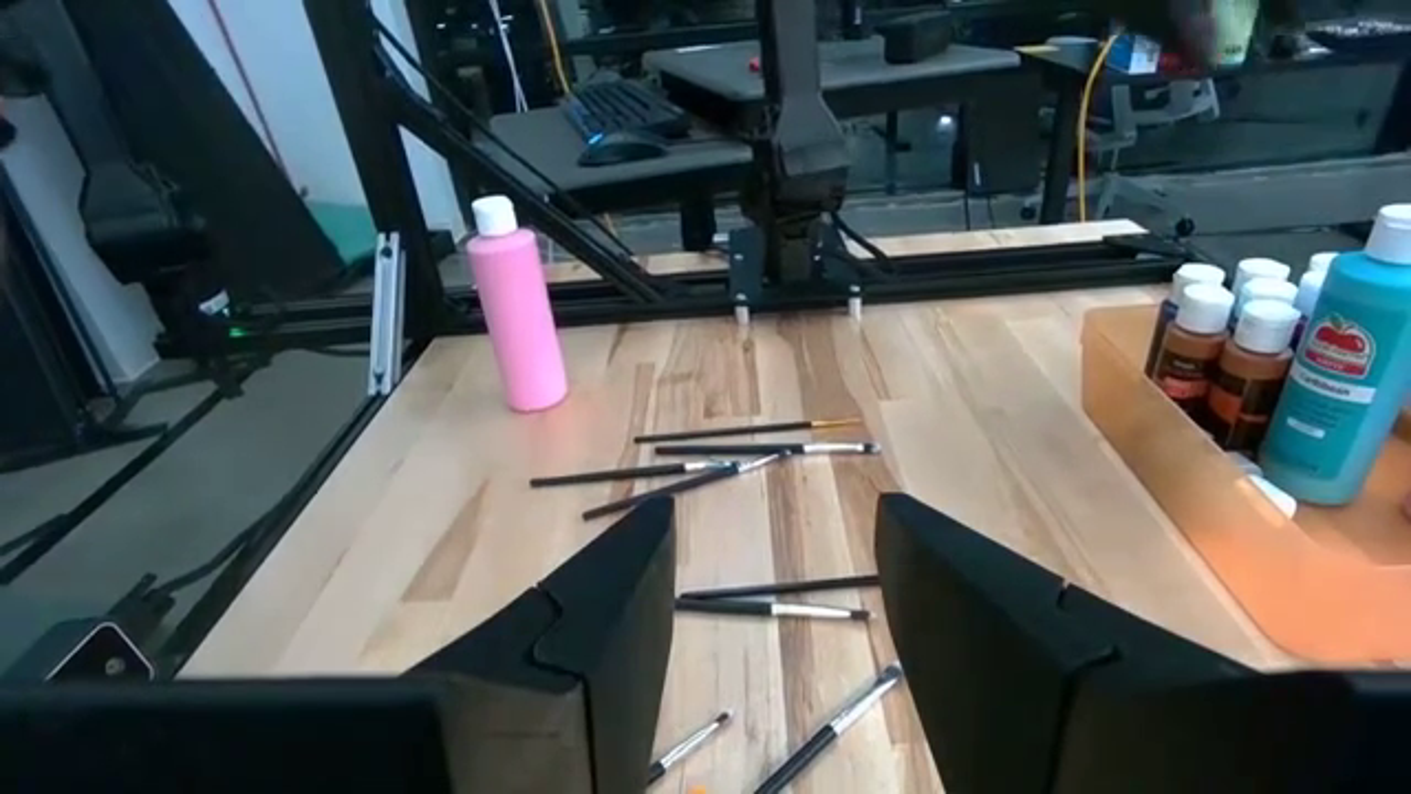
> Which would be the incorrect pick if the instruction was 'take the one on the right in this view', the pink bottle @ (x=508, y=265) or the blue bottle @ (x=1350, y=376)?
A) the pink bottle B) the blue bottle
A)
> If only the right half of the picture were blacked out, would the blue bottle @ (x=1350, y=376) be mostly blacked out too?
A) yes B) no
A)
